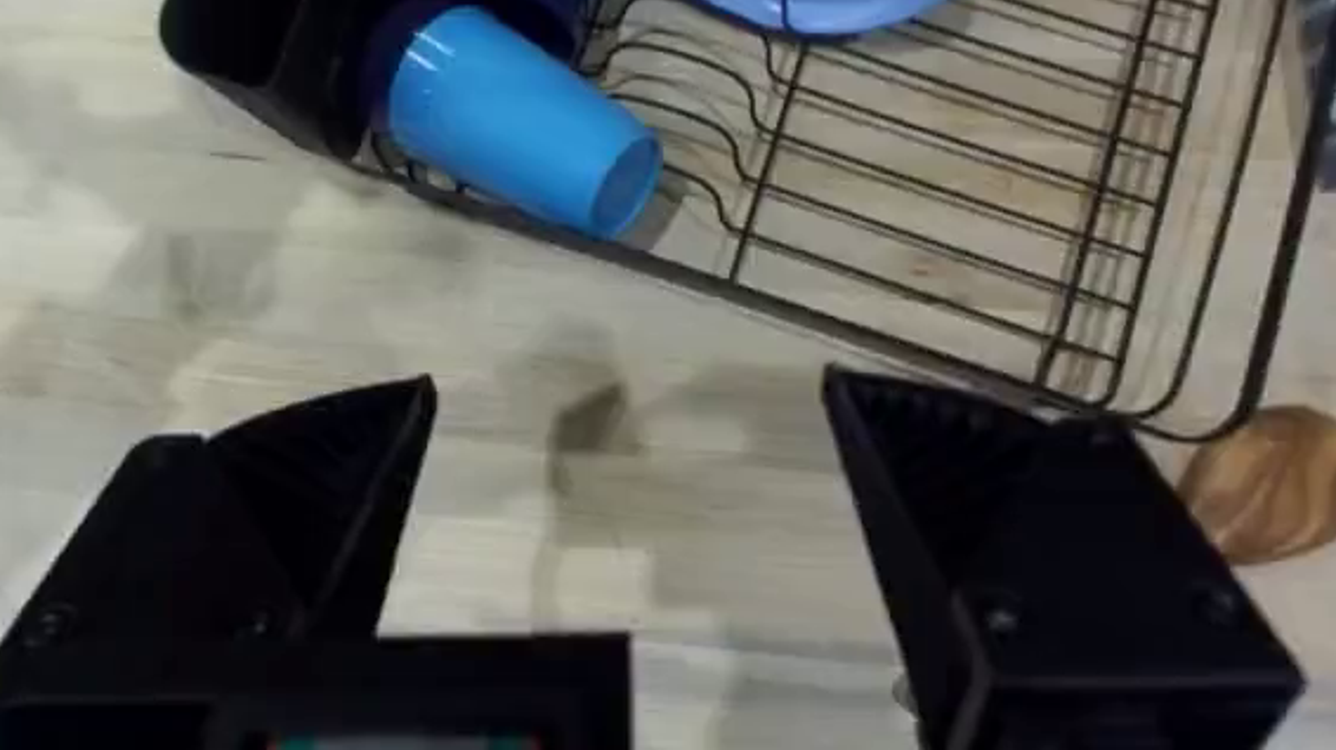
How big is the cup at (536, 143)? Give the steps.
True size: about 13.3 cm
Edges: (378, 36), (638, 212)
Size in pixels = sqrt((638 - 378)^2 + (212 - 36)^2) = 314 px
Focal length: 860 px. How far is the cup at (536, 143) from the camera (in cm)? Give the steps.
Distance = focal length * true size / size in pixels = 860 * 13.3 / 314 = 36.4 cm
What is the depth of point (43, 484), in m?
0.442
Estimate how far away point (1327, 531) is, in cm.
40.8
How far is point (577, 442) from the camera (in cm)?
43.9
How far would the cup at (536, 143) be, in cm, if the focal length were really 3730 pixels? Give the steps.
Distance = focal length * true size / size in pixels = 3730 * 13.3 / 314 = 158.0 cm
